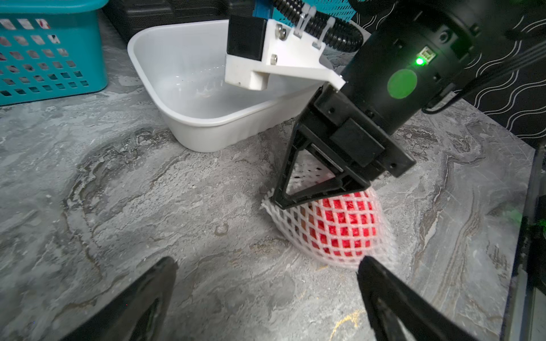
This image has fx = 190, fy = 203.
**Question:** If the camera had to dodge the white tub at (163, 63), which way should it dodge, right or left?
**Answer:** right

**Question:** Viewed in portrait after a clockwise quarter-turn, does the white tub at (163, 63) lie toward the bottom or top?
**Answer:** top

